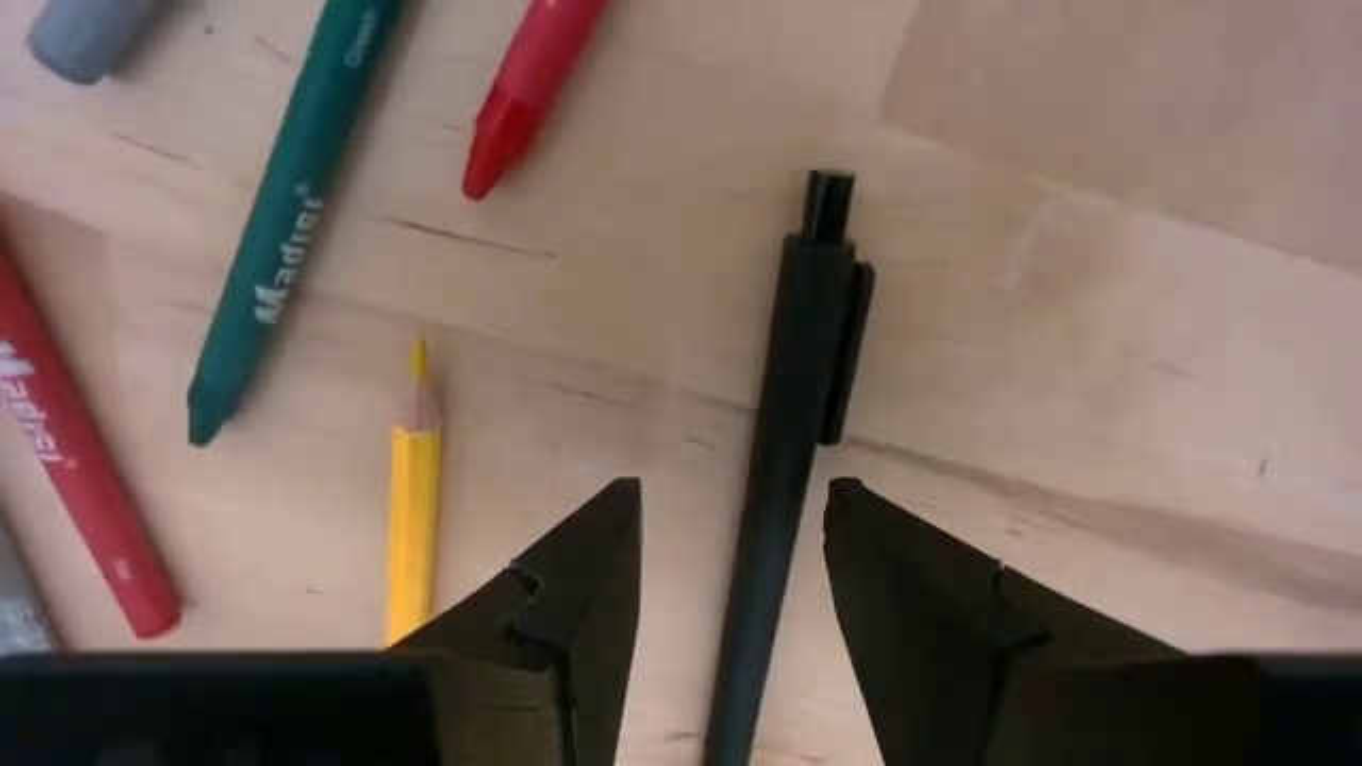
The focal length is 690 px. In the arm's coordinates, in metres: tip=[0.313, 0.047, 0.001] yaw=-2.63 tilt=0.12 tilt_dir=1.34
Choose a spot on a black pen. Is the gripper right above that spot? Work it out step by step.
Black pen: pixel (788, 384)
Where the gripper would land: (741, 485)
Error right in the image ≈ 0.006 m
Error up in the image ≈ 0.019 m
Image right, in the arm's axes = (cos(yaw), sin(yaw)) = (cos(-2.63), sin(-2.63)) = (-0.872, -0.490)
Image up, in the arm's axes = (-sin(yaw), cos(yaw)) = (0.490, -0.872)
Move = error right · image right + error up · image up = 0.006 · (-0.872, -0.490) + 0.019 · (0.490, -0.872) = (0.004, -0.020) m
Target = tip + move = (0.313, 0.047) + (0.004, -0.020) = (0.317, 0.027) m
Length of the move = √(0.004² + (-0.020)²) = 0.02040 m
Lined up (within 0.02 m)? 0.02040 ≥ 0.02, so no
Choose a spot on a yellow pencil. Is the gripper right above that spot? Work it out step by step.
Yellow pencil: pixel (411, 501)
Where the gripper would land: (741, 485)
Error right in the image ≈ -0.055 m
Error up in the image ≈ -0.004 m
Image right, in the arm's axes = (cos(yaw), sin(yaw)) = (cos(-2.63), sin(-2.63)) = (-0.872, -0.490)
Image up, in the arm's axes = (-sin(yaw), cos(yaw)) = (0.490, -0.872)
Move = error right · image right + error up · image up = -0.055 · (-0.872, -0.490) + (-0.004) · (0.490, -0.872) = (0.046, 0.030) m
Target = tip + move = (0.313, 0.047) + (0.046, 0.030) = (0.359, 0.077) m
Length of the move = √(0.046² + 0.030²) = 0.055 m
Lined up (within 0.02 m)? 0.055 ≥ 0.02, so no
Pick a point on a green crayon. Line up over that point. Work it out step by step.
Green crayon: pixel (288, 224)
Where the gripper would land: (741, 485)
Error right in the image ≈ -0.065 m
Error up in the image ≈ 0.043 m
Image right, in the arm's axes = (cos(yaw), sin(yaw)) = (cos(-2.63), sin(-2.63)) = (-0.872, -0.490)
Image up, in the arm's axes = (-sin(yaw), cos(yaw)) = (0.490, -0.872)
Move = error right · image right + error up · image up = -0.065 · (-0.872, -0.490) + 0.043 · (0.490, -0.872) = (0.078, -0.006) m
Target = tip + move = (0.313, 0.047) + (0.078, -0.006) = (0.391, 0.041) m
Length of the move = √(0.078² + (-0.006)²) = 0.078 m
Lined up already (within 0.02 m)? 0.078 ≥ 0.02, so no
